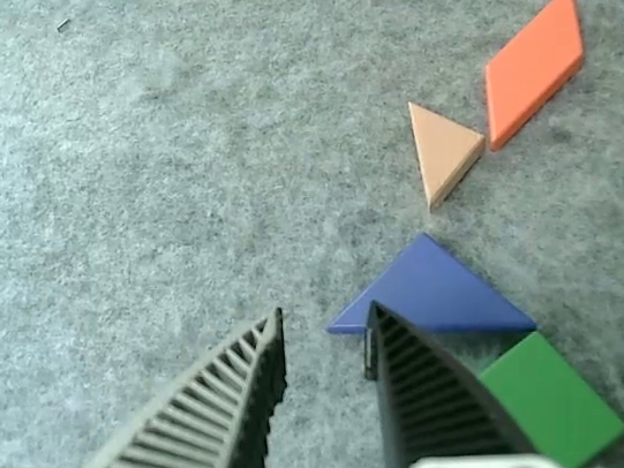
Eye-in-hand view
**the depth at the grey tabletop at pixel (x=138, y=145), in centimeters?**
About 23.1 centimeters.

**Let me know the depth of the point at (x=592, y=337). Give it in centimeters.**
About 15.2 centimeters.

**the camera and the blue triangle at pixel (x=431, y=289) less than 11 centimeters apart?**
No.

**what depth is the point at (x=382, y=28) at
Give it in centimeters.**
About 22.0 centimeters.

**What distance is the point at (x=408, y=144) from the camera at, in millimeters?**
About 194 millimeters.

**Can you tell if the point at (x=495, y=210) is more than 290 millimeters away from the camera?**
No.

